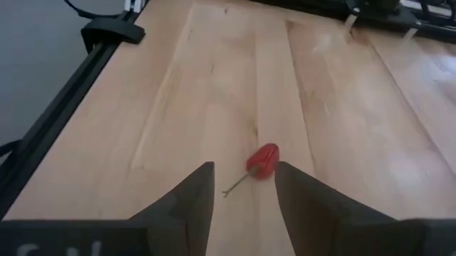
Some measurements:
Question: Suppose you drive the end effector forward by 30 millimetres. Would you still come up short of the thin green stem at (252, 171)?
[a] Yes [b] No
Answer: a

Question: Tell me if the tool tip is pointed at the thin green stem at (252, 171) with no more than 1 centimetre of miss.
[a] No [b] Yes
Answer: a

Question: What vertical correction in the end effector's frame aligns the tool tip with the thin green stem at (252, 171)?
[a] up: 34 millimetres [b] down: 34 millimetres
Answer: b

